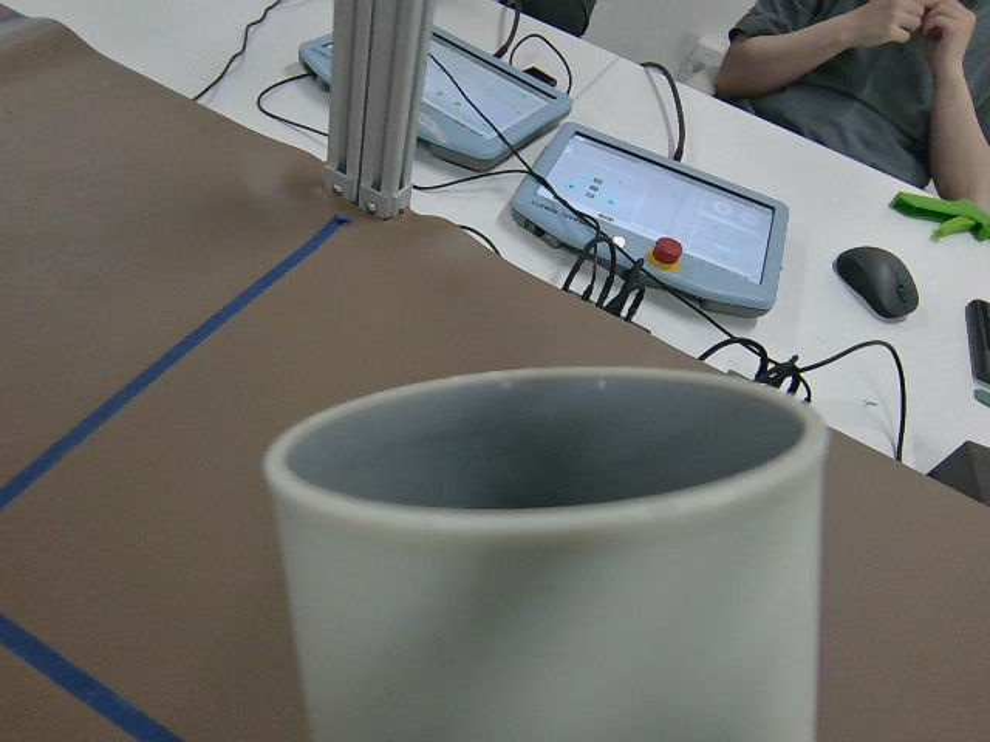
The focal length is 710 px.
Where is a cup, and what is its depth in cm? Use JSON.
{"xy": [542, 555], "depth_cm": 7.4}
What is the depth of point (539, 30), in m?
1.13
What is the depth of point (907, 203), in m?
0.99
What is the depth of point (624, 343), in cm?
54.8
